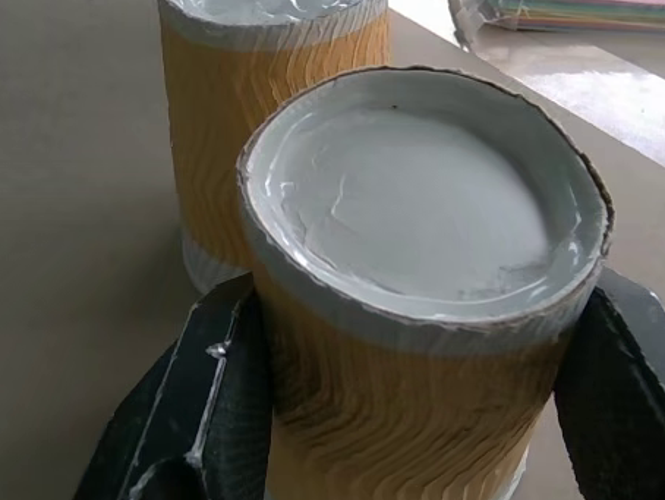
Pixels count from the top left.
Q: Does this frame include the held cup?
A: yep
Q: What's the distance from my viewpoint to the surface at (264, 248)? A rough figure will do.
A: 8cm
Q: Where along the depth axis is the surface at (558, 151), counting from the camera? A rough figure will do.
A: 9cm
